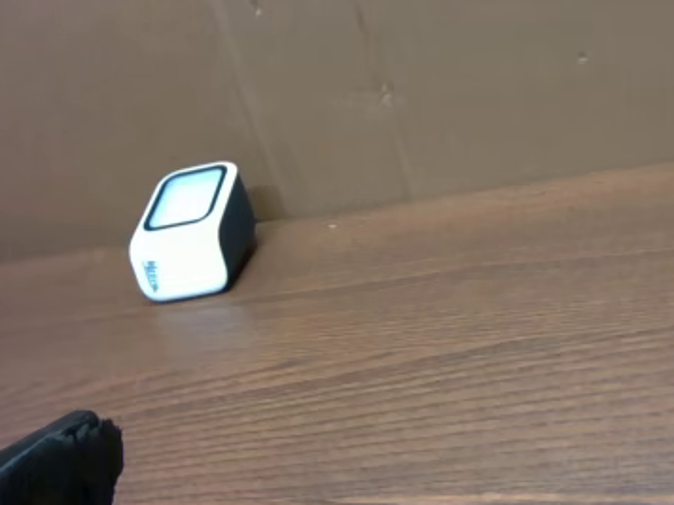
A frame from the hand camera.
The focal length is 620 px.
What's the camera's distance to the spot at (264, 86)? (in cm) 64
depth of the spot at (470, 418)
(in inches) 14
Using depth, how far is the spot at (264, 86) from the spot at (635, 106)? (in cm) 37
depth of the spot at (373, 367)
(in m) 0.42
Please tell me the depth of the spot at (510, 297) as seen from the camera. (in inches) 17
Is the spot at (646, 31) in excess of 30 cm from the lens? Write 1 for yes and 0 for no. 1
